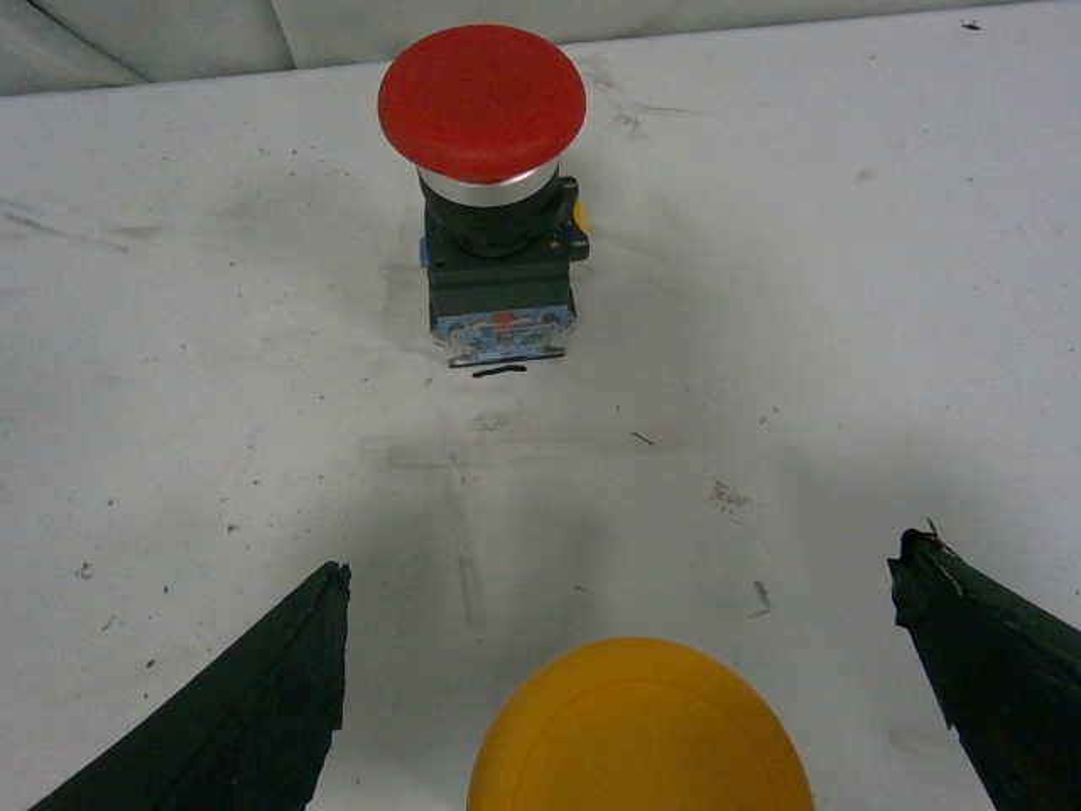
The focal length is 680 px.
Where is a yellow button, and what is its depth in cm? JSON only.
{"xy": [639, 725], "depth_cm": 7.4}
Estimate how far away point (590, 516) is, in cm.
16.5
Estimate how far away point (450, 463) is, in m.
0.170
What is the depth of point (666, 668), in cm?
7.7
